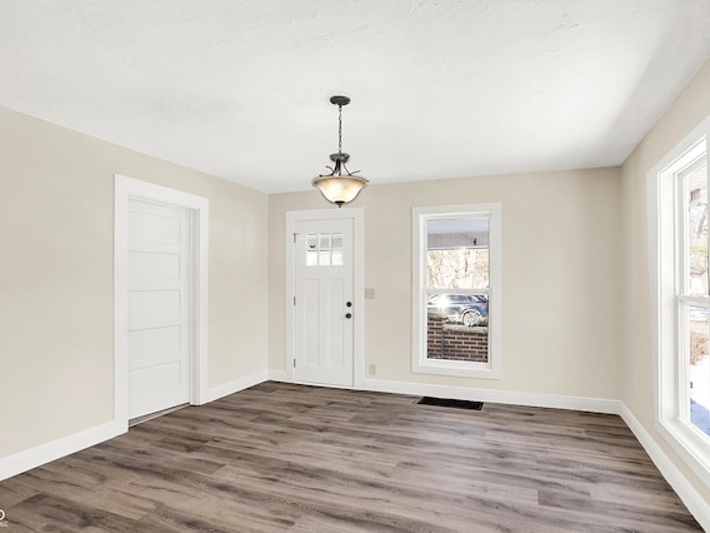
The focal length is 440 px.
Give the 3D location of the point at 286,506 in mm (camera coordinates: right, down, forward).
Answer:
(-403, 1423, 2613)

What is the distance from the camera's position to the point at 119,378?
12.4 ft

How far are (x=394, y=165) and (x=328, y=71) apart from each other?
2038 millimetres

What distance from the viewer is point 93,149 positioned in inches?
141

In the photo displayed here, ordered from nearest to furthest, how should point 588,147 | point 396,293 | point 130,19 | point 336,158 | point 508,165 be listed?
point 130,19 < point 336,158 < point 588,147 < point 508,165 < point 396,293

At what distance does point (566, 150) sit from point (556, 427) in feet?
8.11

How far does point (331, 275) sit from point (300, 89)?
3.05 metres

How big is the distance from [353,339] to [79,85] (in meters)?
3.68

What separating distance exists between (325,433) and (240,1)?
3.23 metres

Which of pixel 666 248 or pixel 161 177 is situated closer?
pixel 666 248

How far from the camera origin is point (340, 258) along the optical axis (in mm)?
5435

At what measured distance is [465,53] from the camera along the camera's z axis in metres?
2.19

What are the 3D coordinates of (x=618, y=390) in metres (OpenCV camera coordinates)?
(2.63, 1.24, 4.27)

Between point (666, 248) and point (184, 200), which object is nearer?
point (666, 248)

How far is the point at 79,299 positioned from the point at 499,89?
3.39 meters

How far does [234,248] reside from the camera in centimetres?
521

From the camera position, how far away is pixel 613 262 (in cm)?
430

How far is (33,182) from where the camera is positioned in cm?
316

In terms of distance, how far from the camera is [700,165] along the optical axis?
263 centimetres

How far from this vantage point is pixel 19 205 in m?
3.08

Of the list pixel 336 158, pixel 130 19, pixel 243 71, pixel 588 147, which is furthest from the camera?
pixel 588 147

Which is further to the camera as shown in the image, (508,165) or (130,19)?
(508,165)

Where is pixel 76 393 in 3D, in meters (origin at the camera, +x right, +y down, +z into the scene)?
(-2.14, 0.98, 3.44)
